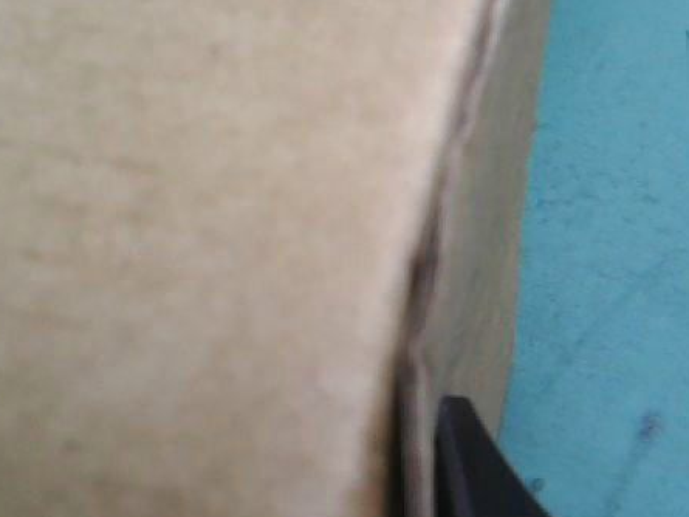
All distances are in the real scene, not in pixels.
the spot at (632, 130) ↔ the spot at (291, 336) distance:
22.1 cm.
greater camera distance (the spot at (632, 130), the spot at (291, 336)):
The spot at (632, 130).
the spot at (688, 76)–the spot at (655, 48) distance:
1.5 cm.
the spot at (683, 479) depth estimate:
21.3 cm.
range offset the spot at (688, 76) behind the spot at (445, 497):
16.5 cm.
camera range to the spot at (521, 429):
22.7 cm.
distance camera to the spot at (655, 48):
26.1 cm.
